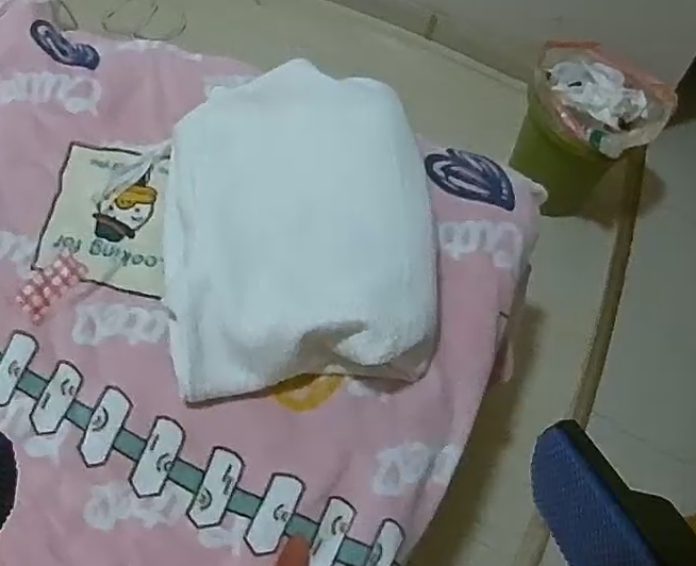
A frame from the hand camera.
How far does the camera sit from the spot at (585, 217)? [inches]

56.0

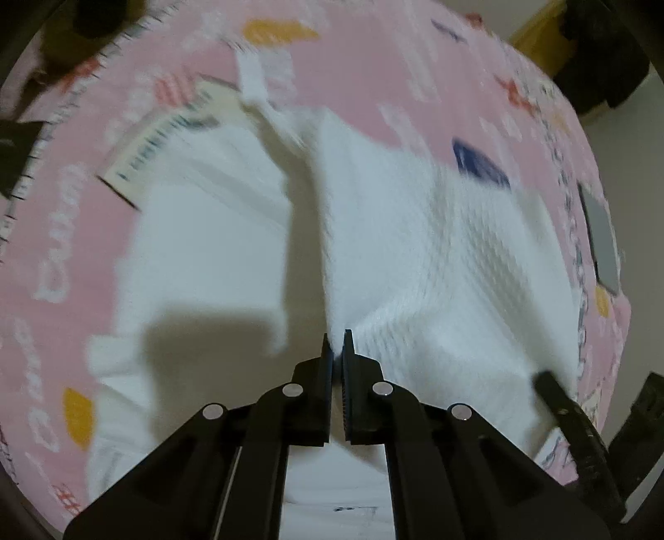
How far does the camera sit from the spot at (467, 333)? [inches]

7.2

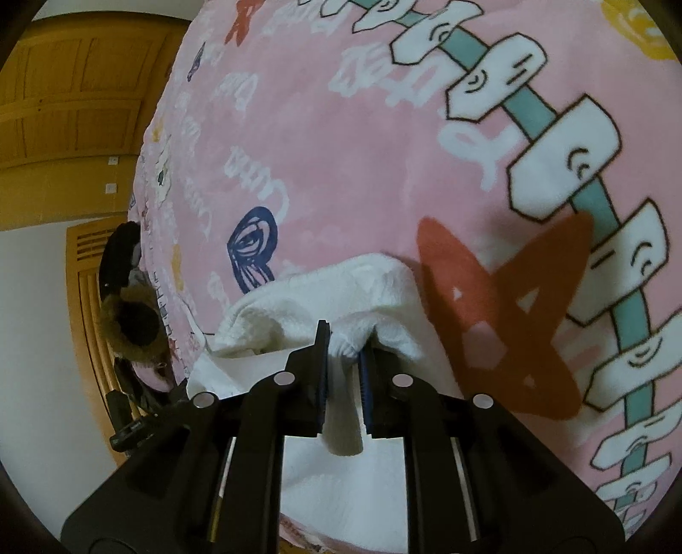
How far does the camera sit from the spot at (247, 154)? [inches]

10.9

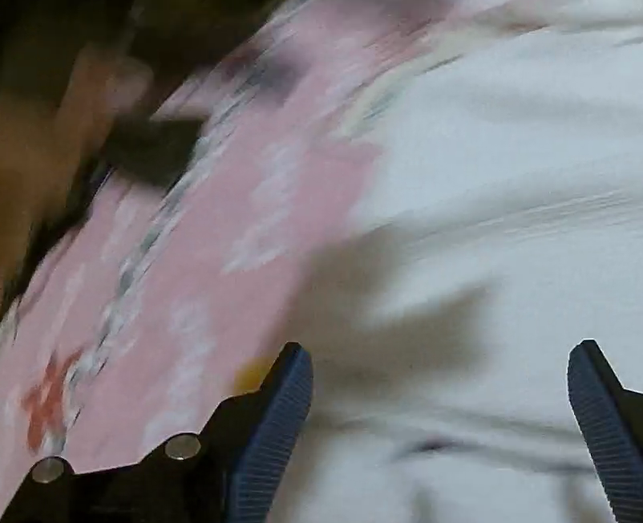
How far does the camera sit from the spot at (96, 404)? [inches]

17.7

